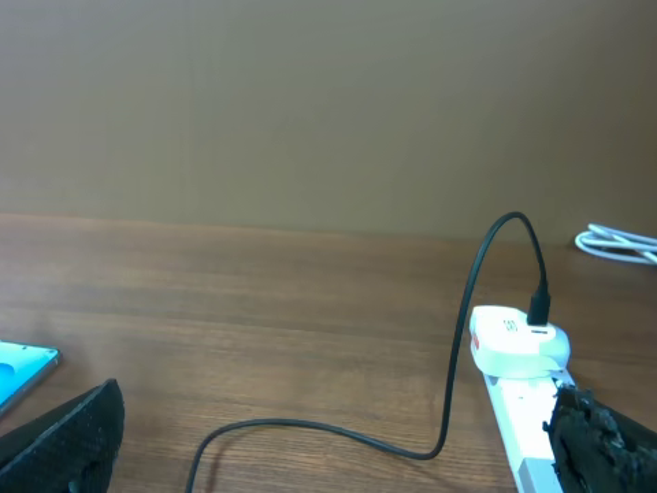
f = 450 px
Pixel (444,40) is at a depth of 529 mm.
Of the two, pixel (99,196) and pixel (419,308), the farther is pixel (99,196).
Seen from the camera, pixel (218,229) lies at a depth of 641 mm.
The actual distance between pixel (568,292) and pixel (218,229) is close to 464 mm.
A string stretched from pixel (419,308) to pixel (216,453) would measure 252 mm.
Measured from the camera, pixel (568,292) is 510 mm away.
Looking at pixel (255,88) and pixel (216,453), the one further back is pixel (255,88).
